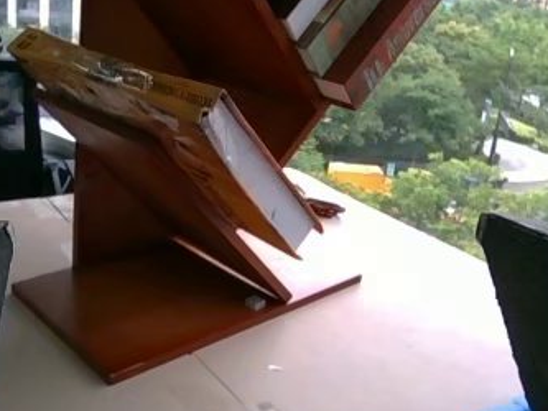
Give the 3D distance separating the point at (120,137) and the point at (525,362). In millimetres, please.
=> 333 millimeters.
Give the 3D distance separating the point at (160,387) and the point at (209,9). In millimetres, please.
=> 261 millimeters.
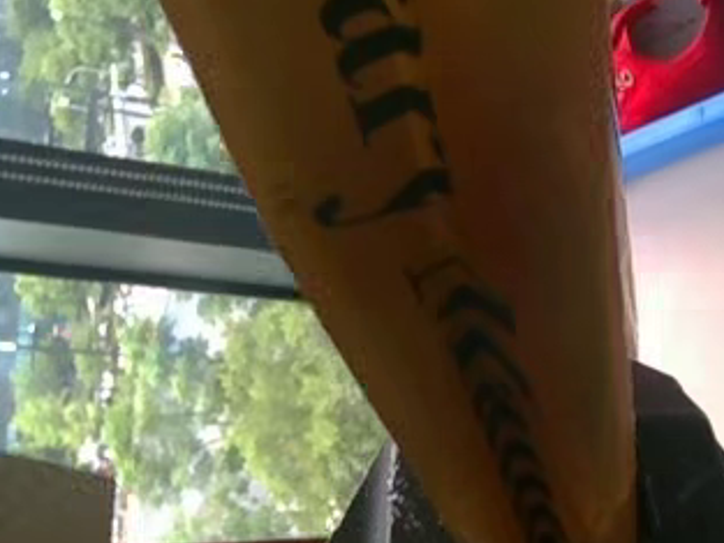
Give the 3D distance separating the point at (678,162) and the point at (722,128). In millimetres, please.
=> 41 millimeters.
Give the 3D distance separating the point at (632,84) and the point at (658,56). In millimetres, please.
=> 19 millimeters.
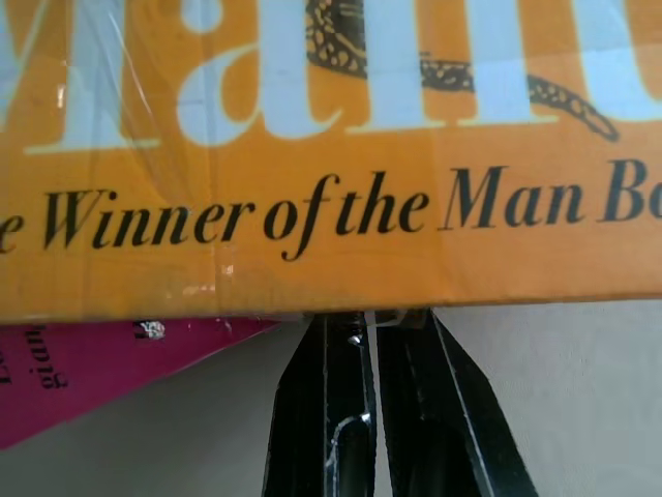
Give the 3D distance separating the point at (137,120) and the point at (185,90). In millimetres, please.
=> 9 millimeters.
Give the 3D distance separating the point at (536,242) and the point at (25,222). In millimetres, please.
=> 74 millimeters.
